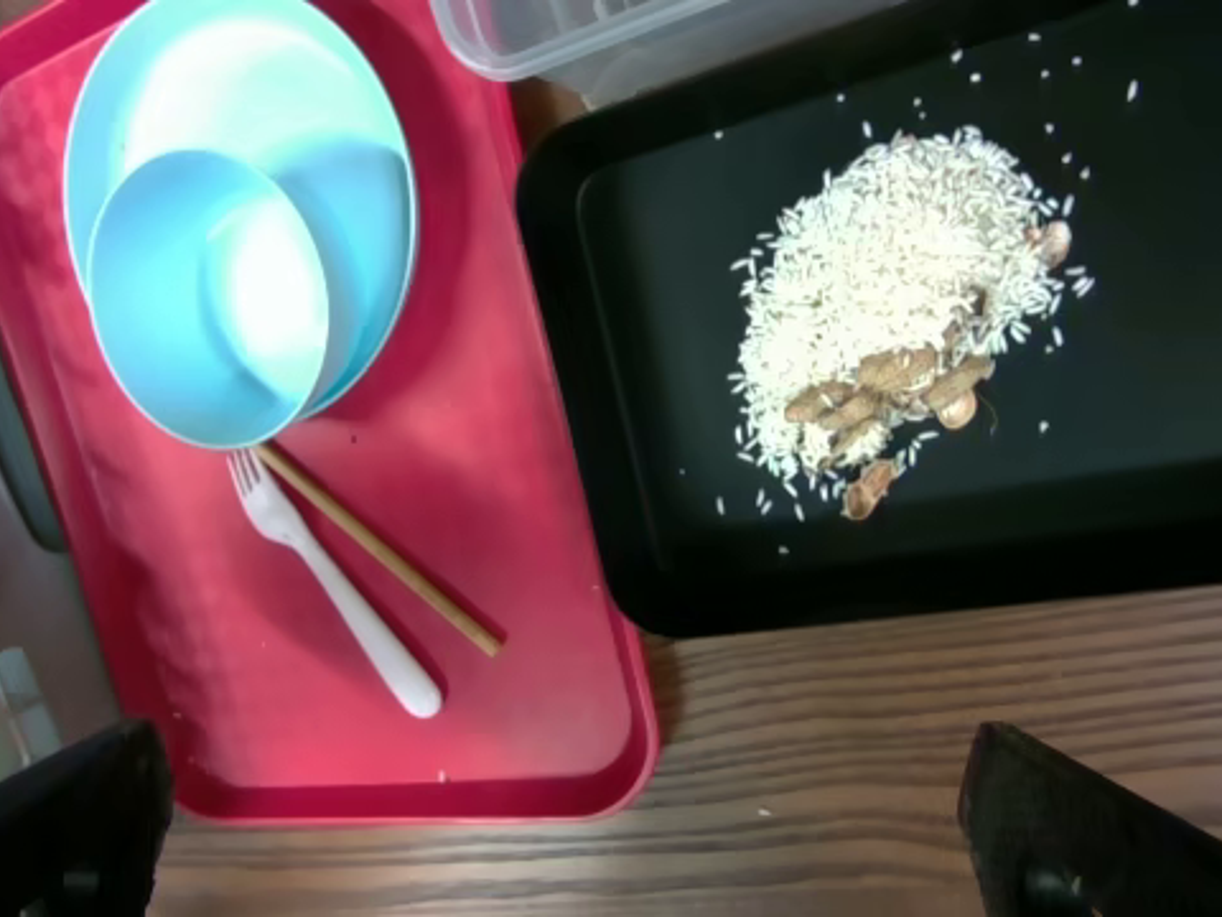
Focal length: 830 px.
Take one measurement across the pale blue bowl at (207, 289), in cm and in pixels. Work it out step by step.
Real size ~ 12.0 cm
Opposite edges: (161, 155), (256, 441)
Apparent size = sqrt((256 - 161)**2 + (441 - 155)**2) = 301 px
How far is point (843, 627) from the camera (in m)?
0.320
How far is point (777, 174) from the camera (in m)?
0.293
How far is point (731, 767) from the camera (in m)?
0.349
